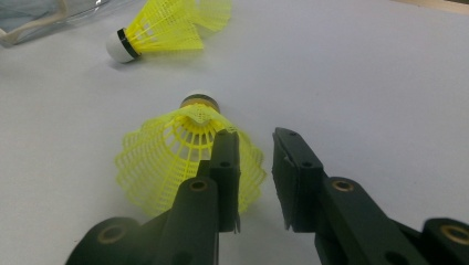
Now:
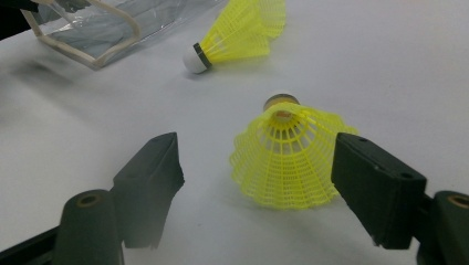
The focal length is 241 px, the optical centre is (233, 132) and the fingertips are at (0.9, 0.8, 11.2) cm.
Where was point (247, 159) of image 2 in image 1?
[143, 161]
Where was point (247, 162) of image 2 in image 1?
[142, 165]
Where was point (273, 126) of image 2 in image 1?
[186, 127]
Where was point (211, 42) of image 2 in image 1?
[138, 29]
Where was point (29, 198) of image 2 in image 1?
out of view
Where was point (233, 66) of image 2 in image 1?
[165, 58]
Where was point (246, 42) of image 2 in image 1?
[175, 33]
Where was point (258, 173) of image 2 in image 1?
[155, 179]
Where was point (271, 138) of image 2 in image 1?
[181, 141]
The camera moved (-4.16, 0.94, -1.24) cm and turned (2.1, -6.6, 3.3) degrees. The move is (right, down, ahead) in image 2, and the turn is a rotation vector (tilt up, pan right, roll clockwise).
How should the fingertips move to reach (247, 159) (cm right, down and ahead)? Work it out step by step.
Match in image 1: (143, 161)
Lens distortion: small
Corrected for the turn = (143, 161) rotated by (-2.1, 6.6, -3.3) degrees = (175, 173)
Disparity in x = 175 - 247 = -72 px
Pixels from centre = 175 - 233 = -58 px
Depth = (focal length * move right - pixels from centre * move ahead) / disparity = (241 * (-4.16) - (-58) * (-1.24)) / (-72) = (-1002.56 - 71.92) / (-72) = -1074.48 / (-72) = 14.9 cm
Right of the camera = (x - centre x) * depth / focal length = (247 - 233) * 14.9 / 241 = 0.9 cm
Down from the camera = (y - centre y) * depth / focal length = (159 - 132) * 14.9 / 241 = 1.7 cm
From the fingertips = (right, down, depth) - fingertips = (0.9, 1.7, 14.9) - (0.9, 0.8, 11.2) = (0.0, 0.9, 3.7) cm
Between the fingers? no
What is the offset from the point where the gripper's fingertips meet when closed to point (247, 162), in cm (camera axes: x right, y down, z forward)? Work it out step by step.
Match in image 1: (142, 165)
Lens distortion: small
Corrected for the turn = (142, 165) rotated by (-2.1, 6.6, -3.3) degrees = (174, 177)
Disparity in x = 174 - 247 = -73 px
Pixels from centre = 174 - 233 = -59 px
Depth = (focal length * move right - pixels from centre * move ahead) / disparity = (241 * (-4.16) - (-59) * (-1.24)) / (-73) = (-1002.56 - 73.16) / (-73) = -1075.72 / (-73) = 14.7 cm
Right of the camera = (x - centre x) * depth / focal length = (247 - 233) * 14.7 / 241 = 0.9 cm
Down from the camera = (y - centre y) * depth / focal length = (162 - 132) * 14.7 / 241 = 1.8 cm
From the fingertips = (right, down, depth) - fingertips = (0.9, 1.8, 14.7) - (0.9, 0.8, 11.2) = (0.0, 1.0, 3.5) cm
Between the fingers? no
